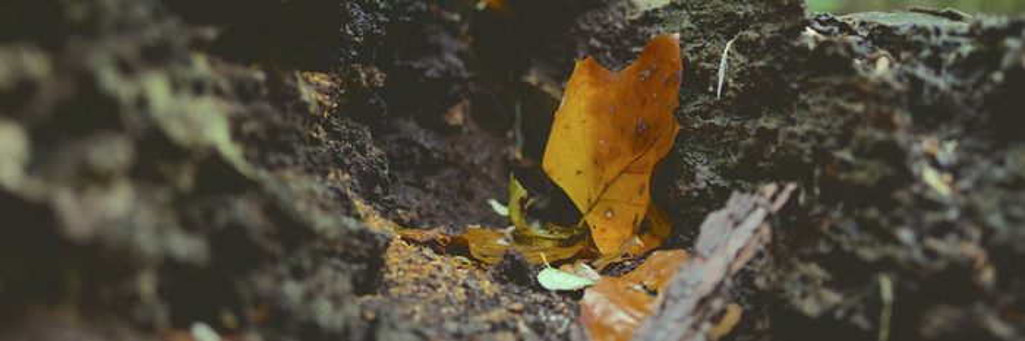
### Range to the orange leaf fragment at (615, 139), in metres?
Somewhere near 0.280 m.

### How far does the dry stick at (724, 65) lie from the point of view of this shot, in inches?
Depth: 10.4 in.

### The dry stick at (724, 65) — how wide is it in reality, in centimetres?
roughly 0.2 cm

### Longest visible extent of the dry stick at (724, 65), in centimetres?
I'd say 2.5 cm.

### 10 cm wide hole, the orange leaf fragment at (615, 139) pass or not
Yes.

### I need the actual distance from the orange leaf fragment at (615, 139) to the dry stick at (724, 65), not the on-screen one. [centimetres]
It's about 5.1 cm.

